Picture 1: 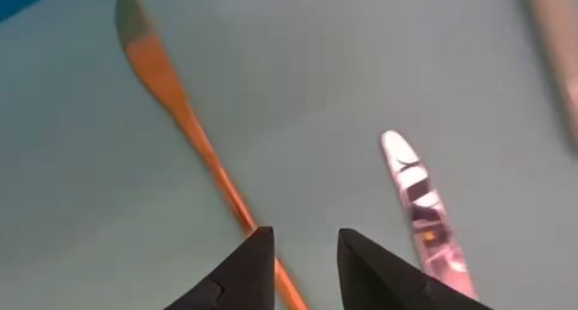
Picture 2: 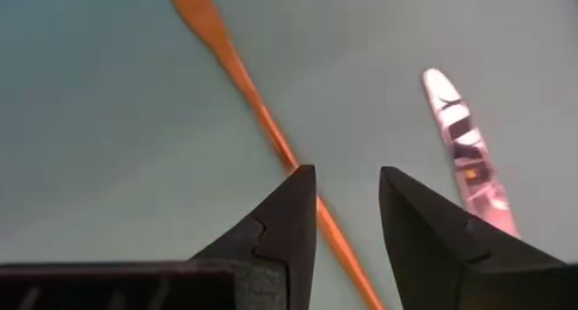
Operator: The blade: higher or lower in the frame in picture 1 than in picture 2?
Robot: Lower.
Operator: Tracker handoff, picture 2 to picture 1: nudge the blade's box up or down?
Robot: Down.
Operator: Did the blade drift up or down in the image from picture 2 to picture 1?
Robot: Down.
